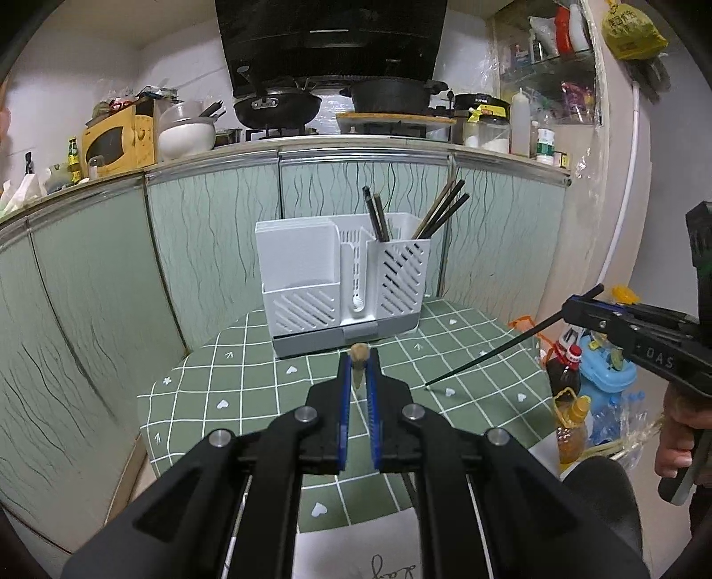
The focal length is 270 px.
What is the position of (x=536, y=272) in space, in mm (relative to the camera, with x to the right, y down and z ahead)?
(616, -78, 784)

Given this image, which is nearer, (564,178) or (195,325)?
(564,178)

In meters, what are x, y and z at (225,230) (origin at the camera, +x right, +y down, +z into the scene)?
(-0.370, -0.184, 0.701)

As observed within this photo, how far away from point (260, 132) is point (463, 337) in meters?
0.965

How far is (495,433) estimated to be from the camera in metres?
0.065

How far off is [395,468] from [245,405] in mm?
296

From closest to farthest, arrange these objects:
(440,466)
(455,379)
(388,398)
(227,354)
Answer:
(440,466)
(388,398)
(455,379)
(227,354)

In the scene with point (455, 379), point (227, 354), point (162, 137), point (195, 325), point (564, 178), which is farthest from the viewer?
point (195, 325)

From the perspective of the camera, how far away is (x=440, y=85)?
2.297 ft

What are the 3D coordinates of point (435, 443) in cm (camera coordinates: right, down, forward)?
(2.2, 4.0, 6.5)

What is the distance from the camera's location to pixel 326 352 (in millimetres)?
402

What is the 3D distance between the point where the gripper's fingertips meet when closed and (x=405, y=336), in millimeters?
323

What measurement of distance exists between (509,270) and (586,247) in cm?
28.1

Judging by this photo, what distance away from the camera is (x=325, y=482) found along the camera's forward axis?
0.741 feet

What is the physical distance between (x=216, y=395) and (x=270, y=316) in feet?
0.435

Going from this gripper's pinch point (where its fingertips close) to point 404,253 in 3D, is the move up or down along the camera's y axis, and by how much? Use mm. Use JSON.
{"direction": "up", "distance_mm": 93}

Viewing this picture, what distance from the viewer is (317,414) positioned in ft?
0.256

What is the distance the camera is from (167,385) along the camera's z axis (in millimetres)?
310

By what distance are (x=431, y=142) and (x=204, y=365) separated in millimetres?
707

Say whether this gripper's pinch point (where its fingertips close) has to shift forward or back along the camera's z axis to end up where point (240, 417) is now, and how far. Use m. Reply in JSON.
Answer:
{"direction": "forward", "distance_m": 0.158}

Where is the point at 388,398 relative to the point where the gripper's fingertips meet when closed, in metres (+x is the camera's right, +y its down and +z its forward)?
(0.011, 0.001, -0.042)

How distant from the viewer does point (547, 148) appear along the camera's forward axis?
0.628 metres

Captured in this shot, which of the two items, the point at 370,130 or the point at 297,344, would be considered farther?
the point at 370,130

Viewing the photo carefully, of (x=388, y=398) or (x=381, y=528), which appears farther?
(x=381, y=528)

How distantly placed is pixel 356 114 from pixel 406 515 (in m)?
0.930

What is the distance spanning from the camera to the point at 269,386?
33.8 cm

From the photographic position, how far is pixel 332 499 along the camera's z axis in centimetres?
21.0
